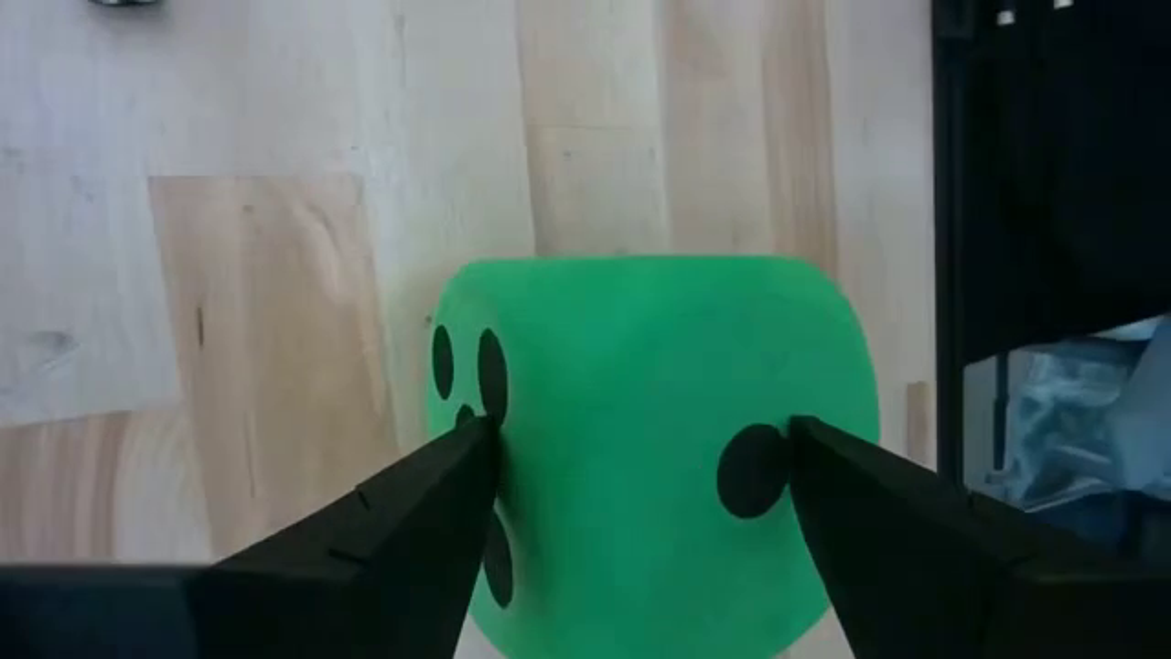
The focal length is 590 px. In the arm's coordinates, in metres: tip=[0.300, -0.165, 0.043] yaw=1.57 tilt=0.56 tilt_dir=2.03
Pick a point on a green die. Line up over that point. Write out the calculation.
Green die: pixel (635, 357)
Going straight down, the gripper lands at: (645, 438)
Offset right in the picture: about -0.014 m
Offset up in the picture: about 0.018 m
Picture right, in the arm's axes = (cos(yaw), sin(yaw)) = (cos(1.57), sin(1.57)) = (0.001, 1.000)
Picture up, in the arm's axes = (-sin(yaw), cos(yaw)) = (-1.000, 0.001)
Move = offset right * picture right + offset up * picture up = -0.014 * (0.001, 1.000) + 0.018 * (-1.000, 0.001) = (-0.018, -0.014) m
New position = tip + move = (0.300, -0.165) + (-0.018, -0.014) = (0.282, -0.179) m
Length of the move = sqrt((-0.018)^2 + (-0.014)^2) = 0.023 m
Lined up to begin with (within 0.02 m)? 0.023 >= 0.02, so no
